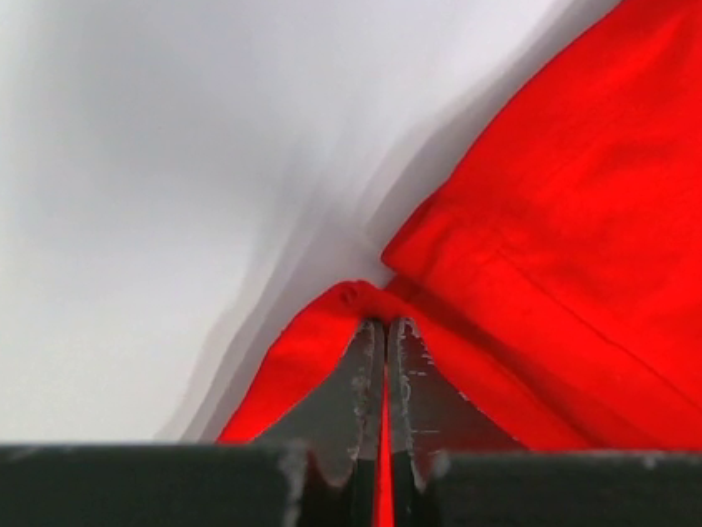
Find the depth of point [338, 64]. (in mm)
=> That's 153 millimeters.
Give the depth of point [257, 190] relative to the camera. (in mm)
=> 163 millimeters, roughly.
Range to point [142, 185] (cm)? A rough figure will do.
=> The camera is 16 centimeters from point [142, 185].
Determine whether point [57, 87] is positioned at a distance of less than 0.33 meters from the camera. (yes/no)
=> Yes
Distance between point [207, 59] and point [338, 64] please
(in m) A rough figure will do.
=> Close to 0.03 meters.
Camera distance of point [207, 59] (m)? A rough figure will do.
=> It's 0.15 meters away.
